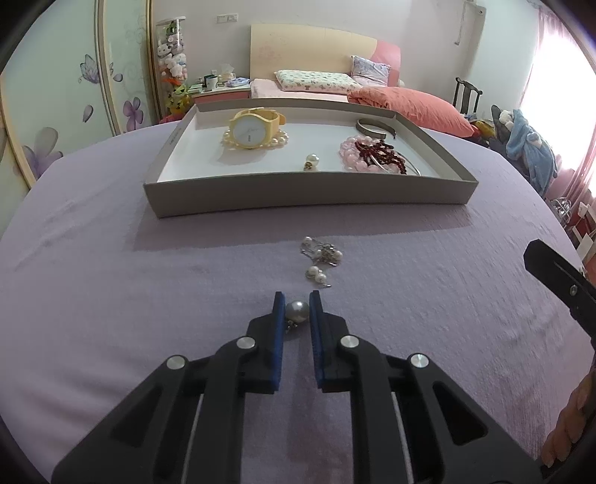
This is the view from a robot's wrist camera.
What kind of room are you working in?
A bedroom
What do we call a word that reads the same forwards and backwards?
It is called a palindrome.
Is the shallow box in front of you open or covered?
Open at the top
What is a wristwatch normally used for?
It is worn on the wrist to tell the time.
Farther one, the yellow watch at (253, 129) or the grey tray at (309, 191)?
The yellow watch.
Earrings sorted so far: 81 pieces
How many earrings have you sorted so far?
81 pieces
